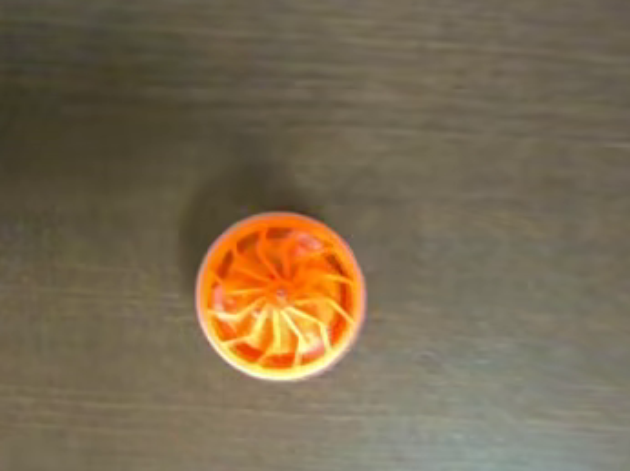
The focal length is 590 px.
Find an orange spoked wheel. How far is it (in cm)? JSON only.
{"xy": [281, 279], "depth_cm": 18.1}
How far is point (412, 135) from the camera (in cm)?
20.9
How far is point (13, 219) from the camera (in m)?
0.205
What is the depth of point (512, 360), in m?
0.208
